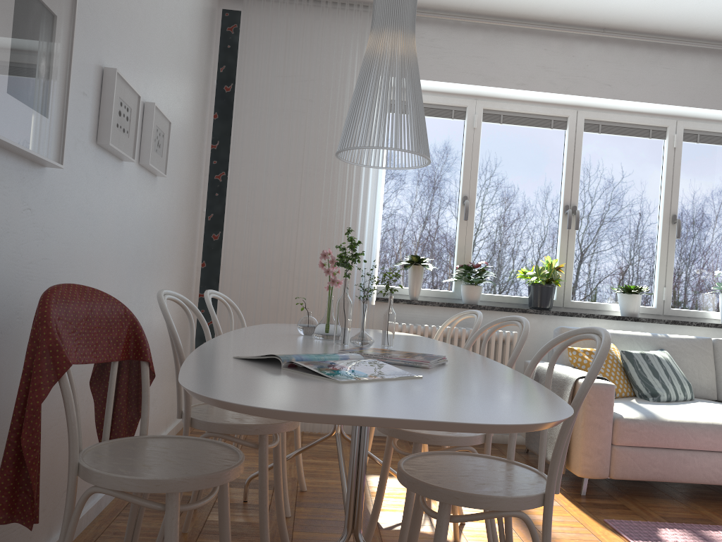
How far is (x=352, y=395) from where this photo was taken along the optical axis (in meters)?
1.16

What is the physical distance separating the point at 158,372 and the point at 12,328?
5.57 ft

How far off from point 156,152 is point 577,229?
3.00 m

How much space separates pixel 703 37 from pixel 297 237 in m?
3.13

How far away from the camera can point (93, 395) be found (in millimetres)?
1785

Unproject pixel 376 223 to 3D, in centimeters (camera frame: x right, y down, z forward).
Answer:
(10, -39, 420)

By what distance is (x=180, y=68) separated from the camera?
3.30 m

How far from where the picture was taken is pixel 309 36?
163 inches

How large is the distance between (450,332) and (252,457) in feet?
4.38

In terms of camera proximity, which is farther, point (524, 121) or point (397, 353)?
point (524, 121)

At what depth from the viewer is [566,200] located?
458 centimetres

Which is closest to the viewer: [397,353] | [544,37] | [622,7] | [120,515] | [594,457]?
[397,353]

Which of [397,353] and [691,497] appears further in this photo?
[691,497]

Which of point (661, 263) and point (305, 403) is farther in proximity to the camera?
point (661, 263)

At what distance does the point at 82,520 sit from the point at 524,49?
3.88 metres

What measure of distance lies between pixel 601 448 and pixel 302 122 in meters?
2.68

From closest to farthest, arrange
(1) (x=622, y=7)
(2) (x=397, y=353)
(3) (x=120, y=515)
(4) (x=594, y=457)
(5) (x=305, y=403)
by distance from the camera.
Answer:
(5) (x=305, y=403) < (2) (x=397, y=353) < (3) (x=120, y=515) < (4) (x=594, y=457) < (1) (x=622, y=7)

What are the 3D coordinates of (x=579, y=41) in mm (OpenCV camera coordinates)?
(1532, -1682, 4374)

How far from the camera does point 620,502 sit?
3.17 m

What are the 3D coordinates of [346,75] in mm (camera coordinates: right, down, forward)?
(-97, -1379, 4188)

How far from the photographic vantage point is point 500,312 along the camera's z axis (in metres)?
4.32

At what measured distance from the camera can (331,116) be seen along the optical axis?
13.6ft

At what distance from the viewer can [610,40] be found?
173 inches
